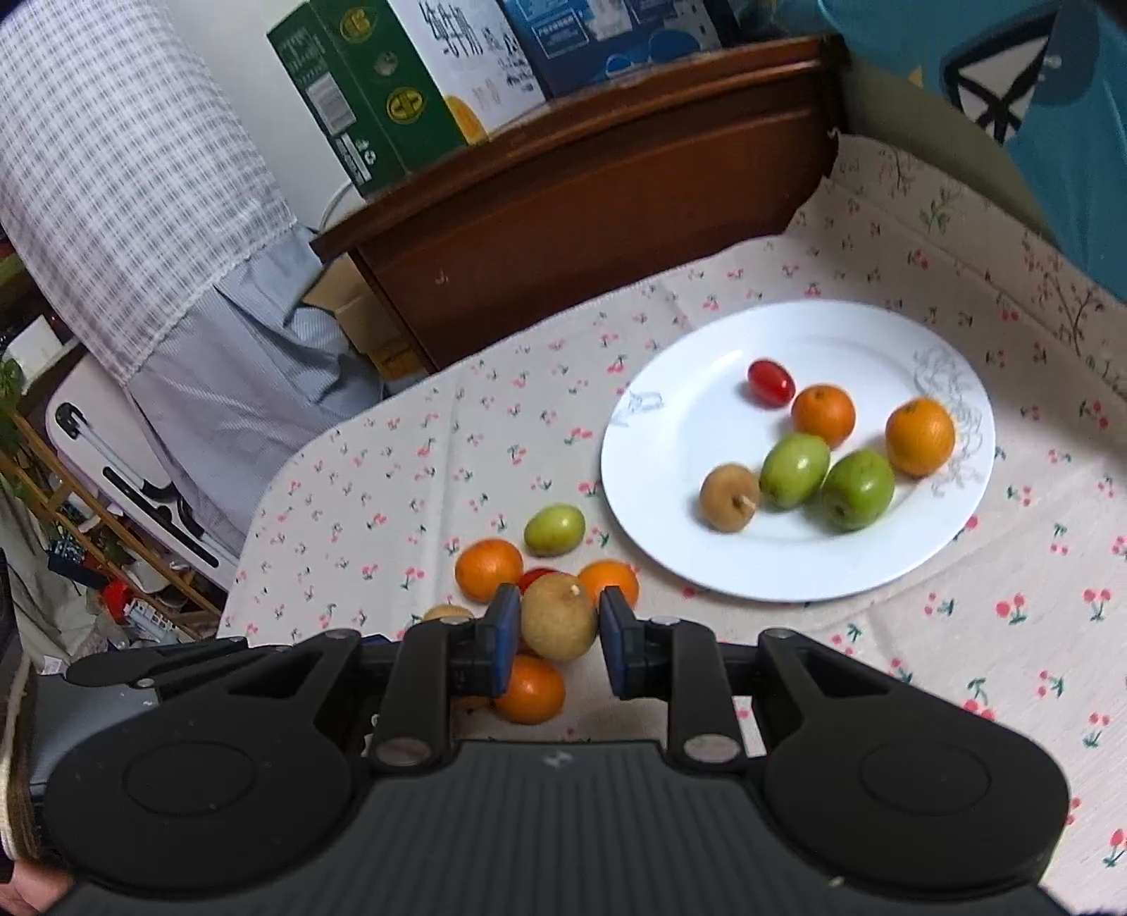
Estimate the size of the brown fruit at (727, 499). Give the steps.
True span ~ 2.9 cm
Edge pixels: (713, 527), (744, 466)
Span in the image = sqrt((744 - 713)**2 + (527 - 466)**2) = 68 px
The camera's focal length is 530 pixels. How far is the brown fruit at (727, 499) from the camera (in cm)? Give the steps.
Distance from the camera = focal length * true span / span in the image = 530 * 2.9 / 68 = 22.6 cm
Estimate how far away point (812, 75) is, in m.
0.288
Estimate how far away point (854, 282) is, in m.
0.313
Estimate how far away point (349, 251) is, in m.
0.442
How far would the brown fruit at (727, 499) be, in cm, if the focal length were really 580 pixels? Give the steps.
Distance from the camera = focal length * true span / span in the image = 580 * 2.9 / 68 = 24.7 cm
